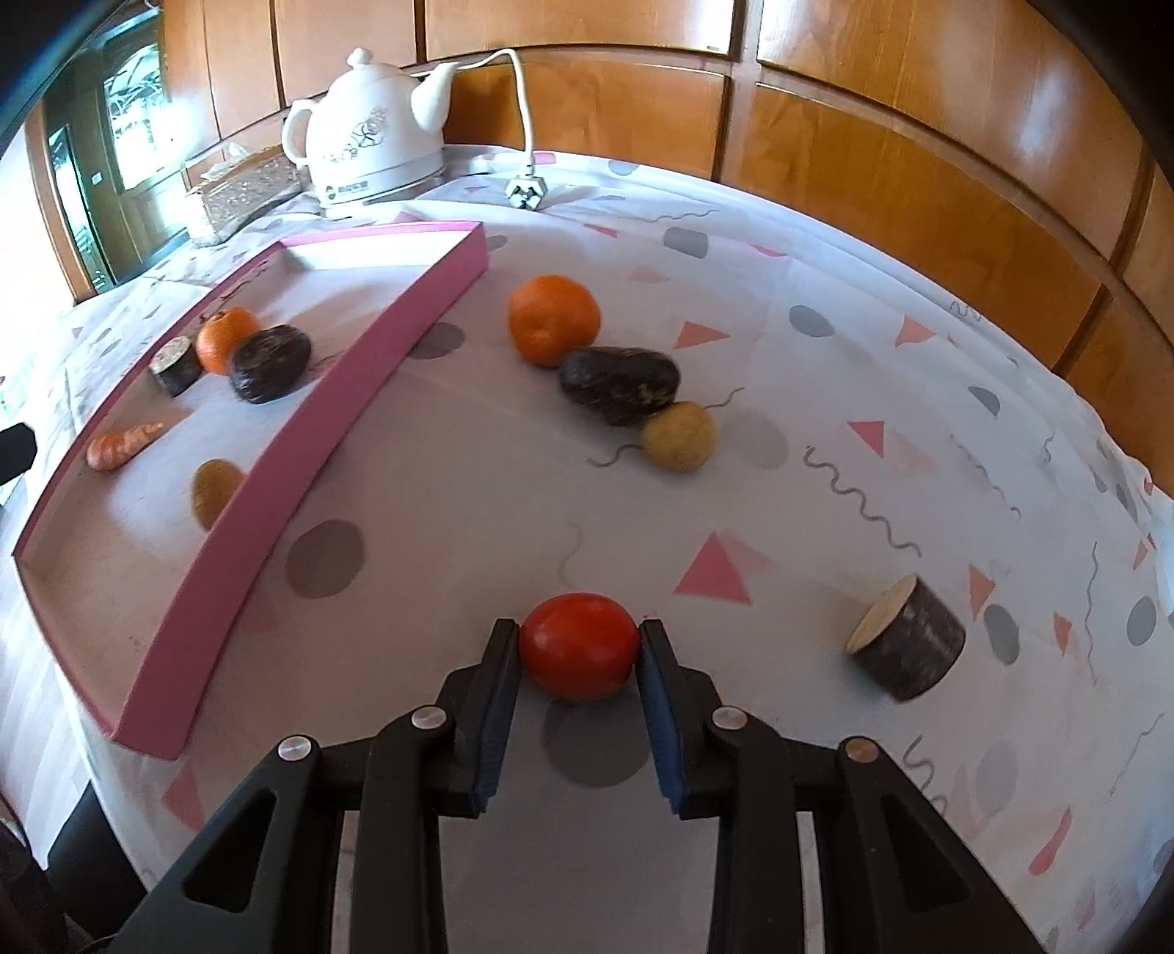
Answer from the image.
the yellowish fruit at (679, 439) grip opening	2.7 cm
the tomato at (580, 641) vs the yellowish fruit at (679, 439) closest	The tomato
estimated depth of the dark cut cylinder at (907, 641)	10.1 cm
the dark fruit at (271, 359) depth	16.2 cm
